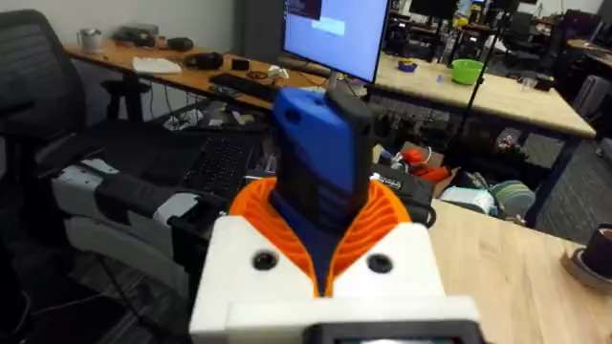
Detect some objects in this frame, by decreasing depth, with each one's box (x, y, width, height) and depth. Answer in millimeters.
1. black office chair: [502, 12, 42, 57]; 5353 mm
2. black office chair: [537, 19, 28, 56]; 5144 mm
3. green bowl: [452, 59, 32, 26]; 2432 mm
4. black headphones: [184, 53, 40, 17]; 1901 mm
5. metal mug: [77, 28, 26, 26]; 1762 mm
6. black keyboard: [209, 74, 70, 28]; 1746 mm
7. computer monitor: [283, 0, 107, 83]; 1549 mm
8. orange power tool: [402, 149, 49, 34]; 1210 mm
9. black keyboard: [182, 136, 73, 67]; 903 mm
10. black office chair: [0, 11, 219, 284]; 415 mm

